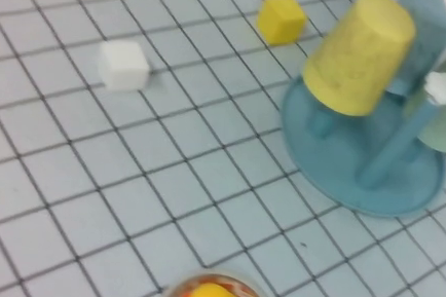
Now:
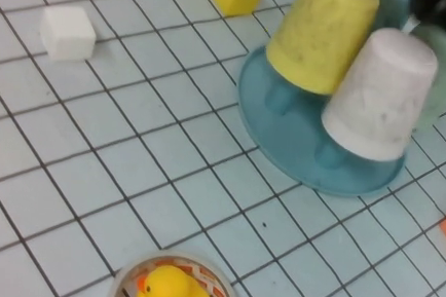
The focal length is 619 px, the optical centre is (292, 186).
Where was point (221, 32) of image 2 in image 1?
[266, 60]
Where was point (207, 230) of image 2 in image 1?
[248, 250]
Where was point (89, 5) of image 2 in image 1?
[143, 39]
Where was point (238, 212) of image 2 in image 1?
[279, 232]
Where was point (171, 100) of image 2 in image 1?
[216, 126]
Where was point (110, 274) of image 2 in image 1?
[157, 291]
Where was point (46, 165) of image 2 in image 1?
[101, 189]
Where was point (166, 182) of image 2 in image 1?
[211, 204]
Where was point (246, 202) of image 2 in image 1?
[286, 223]
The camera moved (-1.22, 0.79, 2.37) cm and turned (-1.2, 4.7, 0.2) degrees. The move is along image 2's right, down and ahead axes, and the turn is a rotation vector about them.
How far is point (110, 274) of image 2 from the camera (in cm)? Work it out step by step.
Same point in image 1: (157, 291)
Lens distortion: small
Corrected for the turn = (157, 291) rotated by (1.2, -4.7, -0.2) degrees = (104, 280)
Disparity in x = 104 - 110 = -6 px, too small to triangulate
Estimated depth ≈ 43.9 cm
